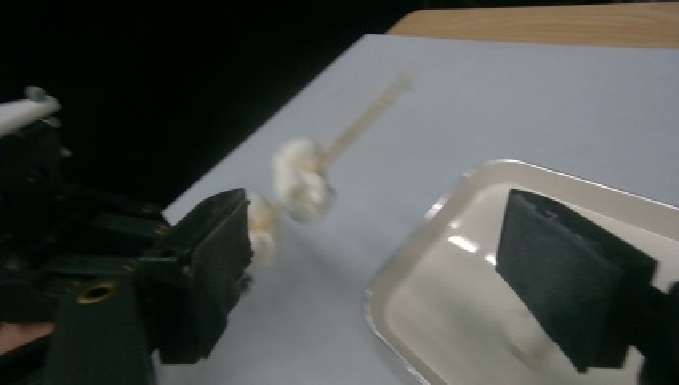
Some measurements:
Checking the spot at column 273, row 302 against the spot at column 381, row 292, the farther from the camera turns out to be the spot at column 273, row 302.
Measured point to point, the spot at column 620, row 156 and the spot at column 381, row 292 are 180 mm apart.
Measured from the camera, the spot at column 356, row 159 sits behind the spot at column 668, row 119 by 119 mm.
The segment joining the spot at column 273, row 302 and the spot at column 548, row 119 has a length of 261 mm.
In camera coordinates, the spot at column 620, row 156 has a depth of 226 mm.
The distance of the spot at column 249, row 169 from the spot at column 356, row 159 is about 151 mm.
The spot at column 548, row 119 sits 271 mm from the camera.
